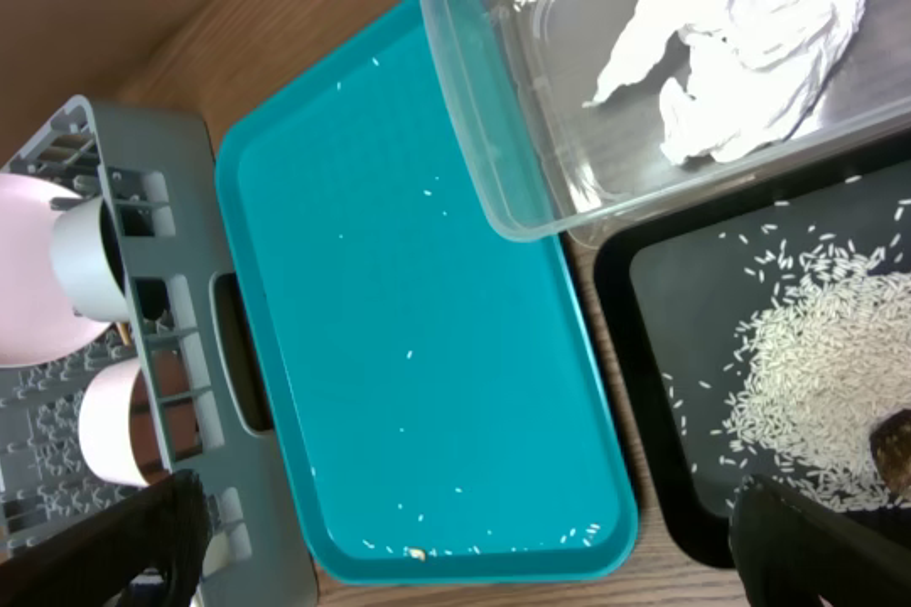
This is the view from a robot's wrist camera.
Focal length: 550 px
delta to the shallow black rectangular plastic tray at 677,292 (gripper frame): right 121 millimeters, down 58 millimeters and forward 223 millimeters
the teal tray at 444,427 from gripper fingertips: 323 millimeters
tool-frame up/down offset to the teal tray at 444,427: down 186 millimeters
